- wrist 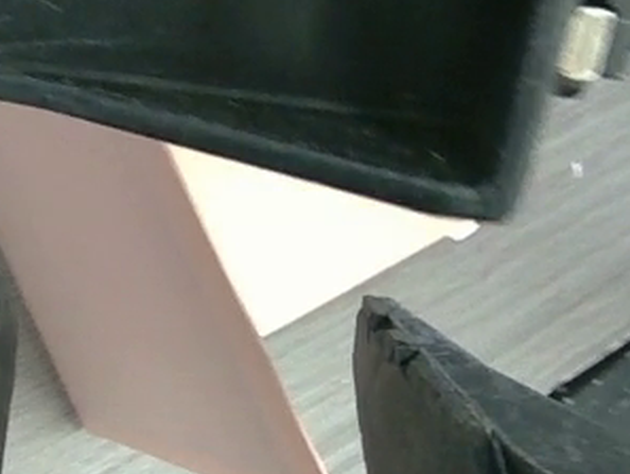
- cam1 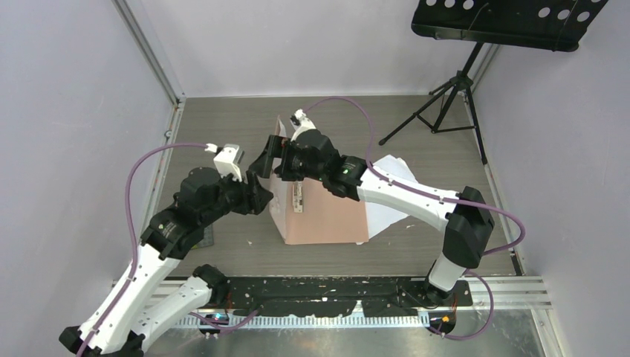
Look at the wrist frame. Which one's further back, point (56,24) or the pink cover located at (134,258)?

pink cover located at (134,258)

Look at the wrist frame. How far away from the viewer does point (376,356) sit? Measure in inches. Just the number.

5.1

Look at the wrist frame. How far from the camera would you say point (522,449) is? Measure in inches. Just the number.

3.3

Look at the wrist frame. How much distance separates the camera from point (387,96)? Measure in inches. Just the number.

3.9

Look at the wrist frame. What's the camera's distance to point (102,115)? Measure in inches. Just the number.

3.8

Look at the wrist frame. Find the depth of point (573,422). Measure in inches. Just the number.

3.7

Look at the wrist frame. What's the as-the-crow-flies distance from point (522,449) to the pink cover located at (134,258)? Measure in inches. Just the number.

7.7

